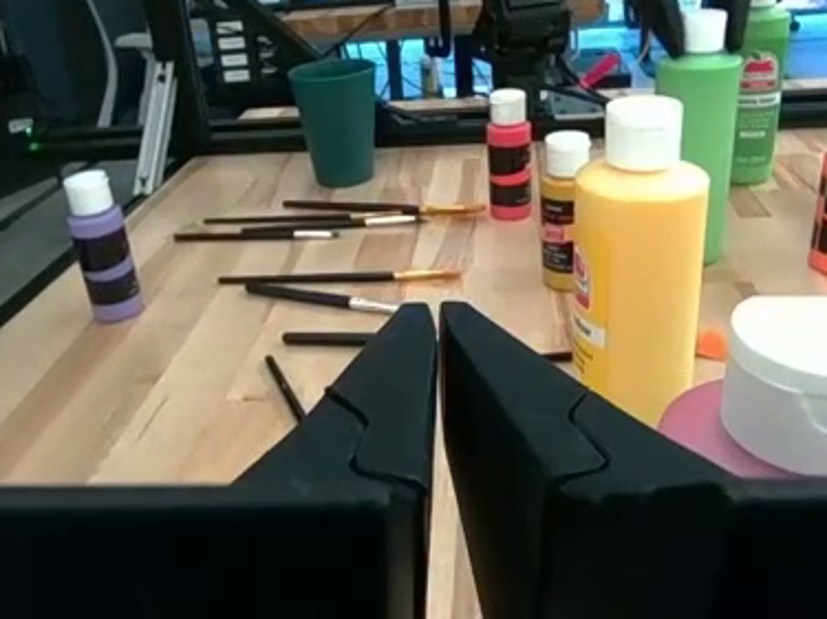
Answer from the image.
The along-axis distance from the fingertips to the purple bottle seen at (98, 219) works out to 33.2 centimeters.
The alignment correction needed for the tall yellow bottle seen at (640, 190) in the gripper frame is 8.3 centimeters right and 2.5 centimeters down.
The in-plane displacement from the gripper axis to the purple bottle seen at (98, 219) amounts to 19.2 centimeters left and 10.4 centimeters down.
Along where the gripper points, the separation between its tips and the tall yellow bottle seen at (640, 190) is 15.1 centimeters.
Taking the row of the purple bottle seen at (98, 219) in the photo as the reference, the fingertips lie below it.
